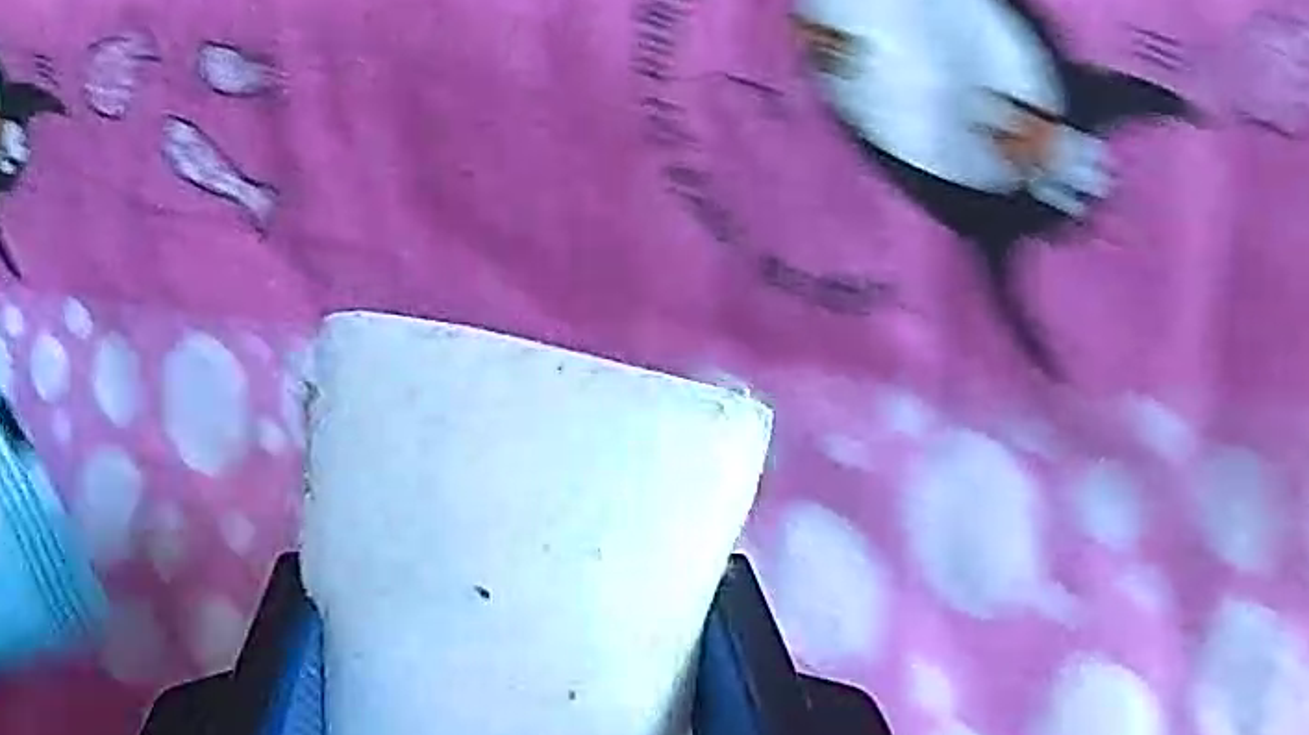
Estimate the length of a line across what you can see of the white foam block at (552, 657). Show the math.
Real size: about 3.7 cm
Edges: (315, 600), (690, 690)
Size in pixels = sqrt((690 - 315)^2 + (690 - 600)^2) = 386 px
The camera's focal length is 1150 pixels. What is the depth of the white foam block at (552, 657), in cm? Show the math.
Depth = focal length * real size / size in pixels = 1150 * 3.7 / 386 = 11.0 cm
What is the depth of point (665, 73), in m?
0.16
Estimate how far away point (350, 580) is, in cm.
10.8
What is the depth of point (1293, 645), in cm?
12.4
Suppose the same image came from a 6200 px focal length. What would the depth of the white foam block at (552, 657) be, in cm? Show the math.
Depth = focal length * real size / size in pixels = 6200 * 3.7 / 386 = 59.4 cm
